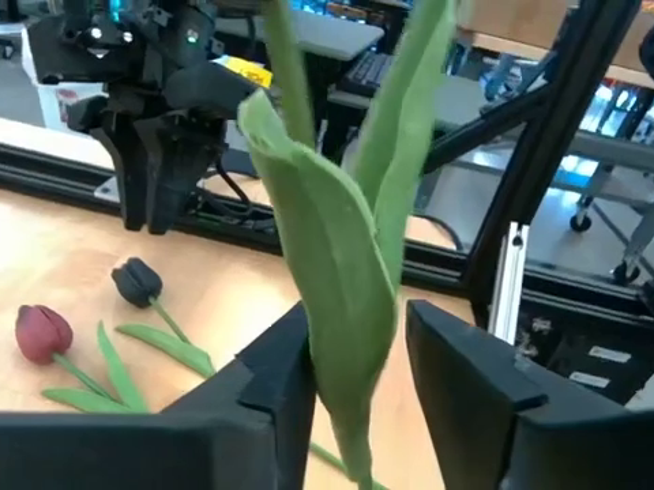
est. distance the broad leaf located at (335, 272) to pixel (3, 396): 34.1 centimetres
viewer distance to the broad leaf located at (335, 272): 7.8 centimetres
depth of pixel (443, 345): 8.1 centimetres
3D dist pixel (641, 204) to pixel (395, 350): 227.6 centimetres
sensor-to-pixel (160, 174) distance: 29.3 centimetres
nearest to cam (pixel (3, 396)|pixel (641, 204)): pixel (3, 396)
